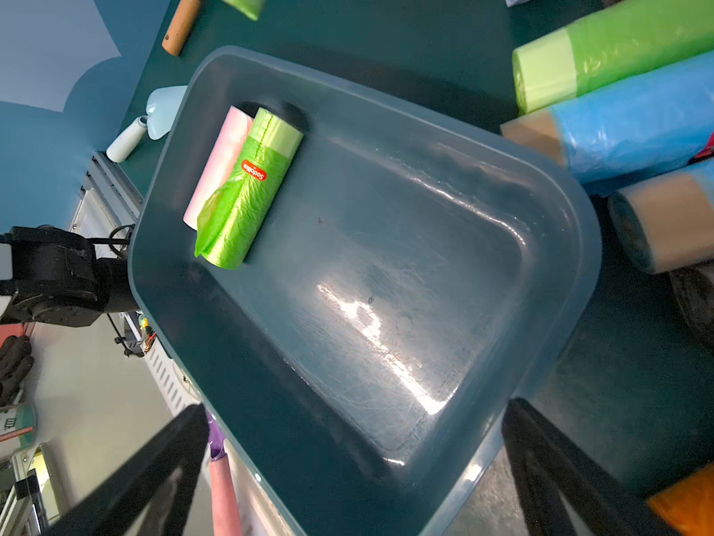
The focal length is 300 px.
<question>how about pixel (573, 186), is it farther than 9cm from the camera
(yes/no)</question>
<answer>yes</answer>
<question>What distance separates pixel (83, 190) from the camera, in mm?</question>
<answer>Looks like 537mm.</answer>
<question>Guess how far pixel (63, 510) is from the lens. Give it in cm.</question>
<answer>The depth is 46.2cm.</answer>
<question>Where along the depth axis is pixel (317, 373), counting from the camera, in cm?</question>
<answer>Approximately 27.6cm.</answer>
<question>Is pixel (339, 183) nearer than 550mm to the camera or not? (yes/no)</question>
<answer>yes</answer>
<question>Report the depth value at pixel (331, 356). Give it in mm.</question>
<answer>Depth: 271mm.</answer>
